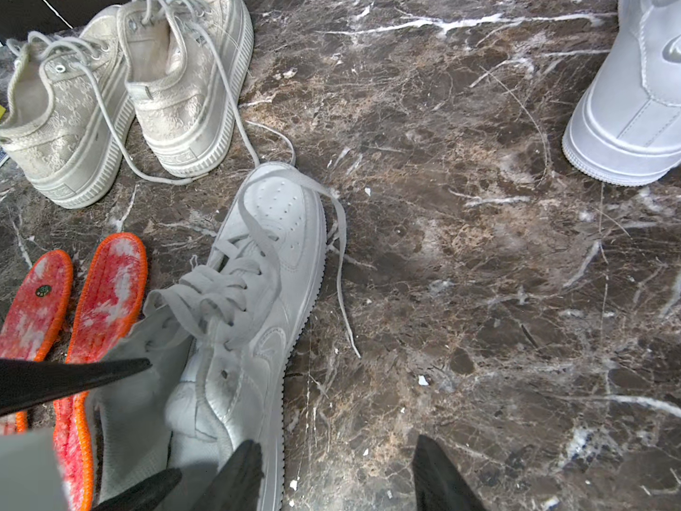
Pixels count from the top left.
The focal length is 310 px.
Query: From the jaws, how far left or right is the shoe at pixel (x=55, y=134)?
Result: Left by 27.5 cm
Query: What's the approach-axis offset to the shoe at pixel (x=55, y=134) from the fingertips?
Result: 26.8 cm
Query: From the jaws, how far left or right is the beige sneaker at pixel (x=176, y=87)?
Result: Left by 14.2 cm
Query: I need the approach-axis distance from the fingertips to the beige sneaker at pixel (x=176, y=87).
Result: 25.9 cm
